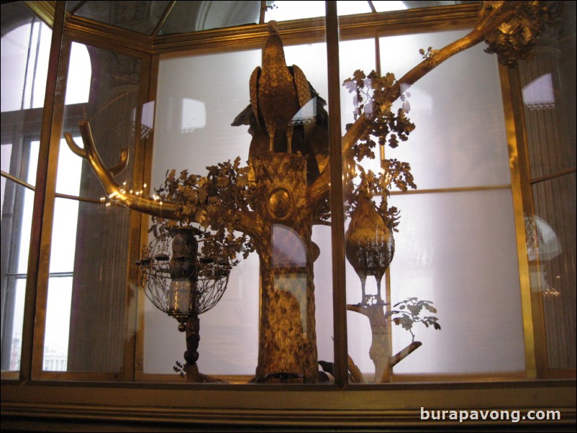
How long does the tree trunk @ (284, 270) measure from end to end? Best guess, 120 cm.
